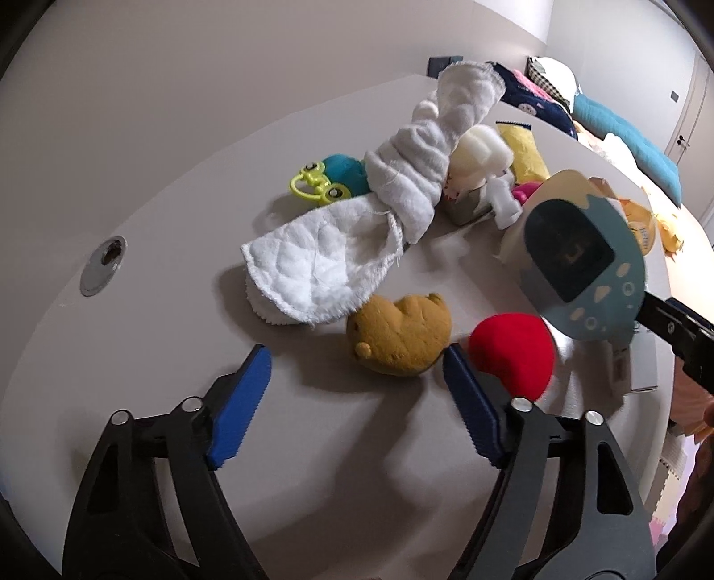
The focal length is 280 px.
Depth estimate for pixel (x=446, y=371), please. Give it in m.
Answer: 0.110 m
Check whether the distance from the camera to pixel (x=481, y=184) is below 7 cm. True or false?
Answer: false
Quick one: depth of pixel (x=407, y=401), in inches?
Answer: 4.6 in
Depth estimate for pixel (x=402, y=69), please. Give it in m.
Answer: 0.383 m
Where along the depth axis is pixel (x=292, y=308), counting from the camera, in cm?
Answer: 12.0 cm
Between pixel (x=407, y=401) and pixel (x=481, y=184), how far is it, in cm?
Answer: 13.1 cm
